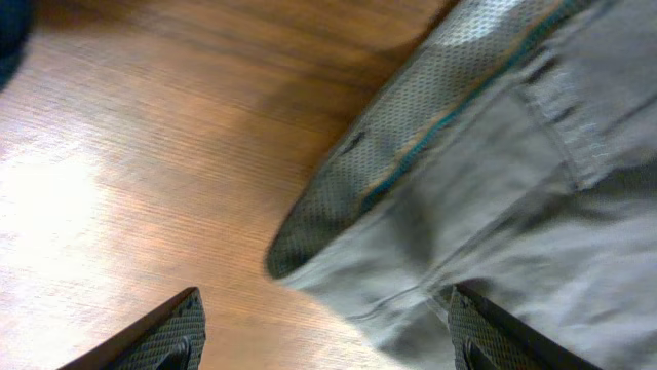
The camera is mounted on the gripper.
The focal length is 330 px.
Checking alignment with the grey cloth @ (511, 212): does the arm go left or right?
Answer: right
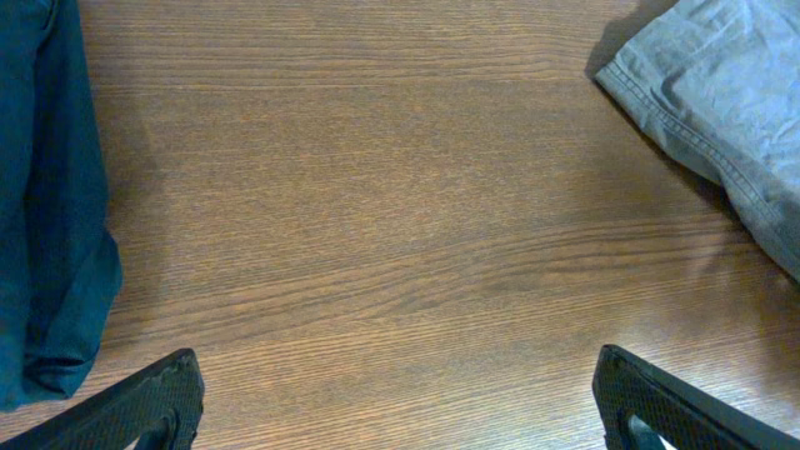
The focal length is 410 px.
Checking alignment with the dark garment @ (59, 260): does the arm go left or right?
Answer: left
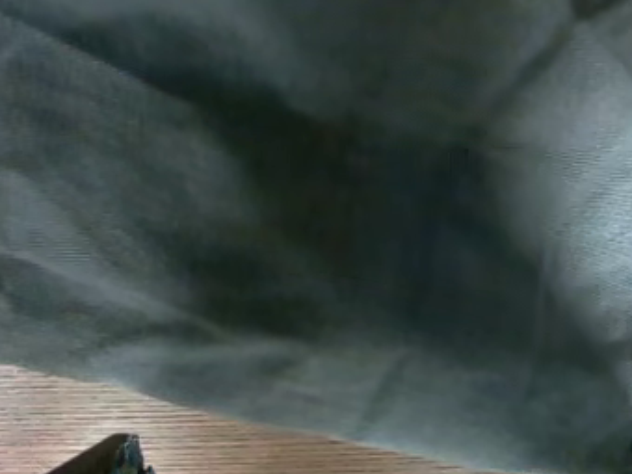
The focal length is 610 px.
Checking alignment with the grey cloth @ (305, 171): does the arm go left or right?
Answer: left
